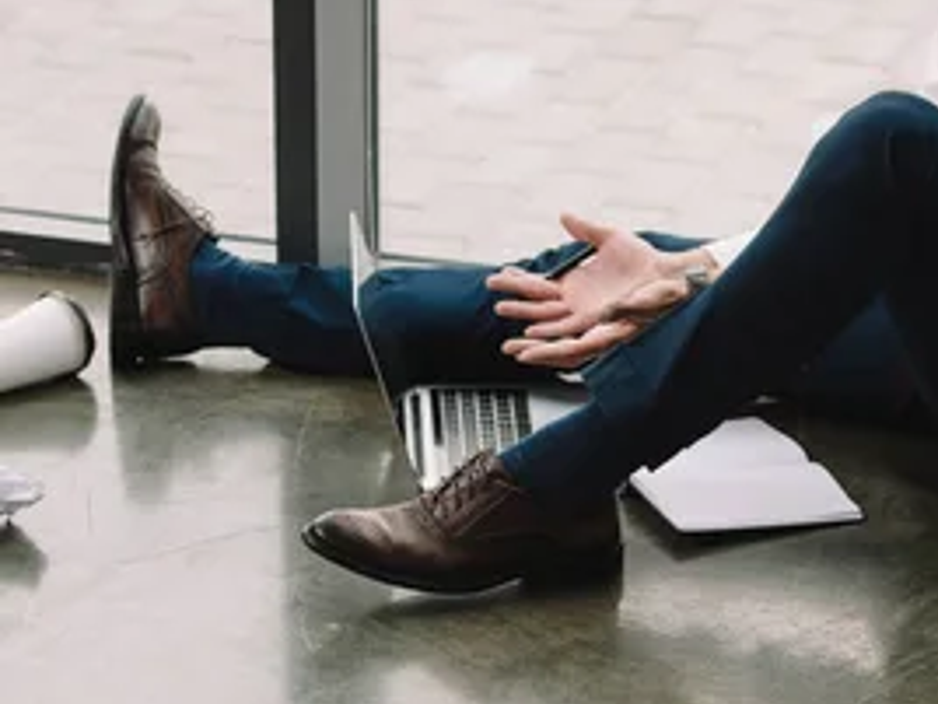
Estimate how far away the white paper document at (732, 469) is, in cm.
423.4
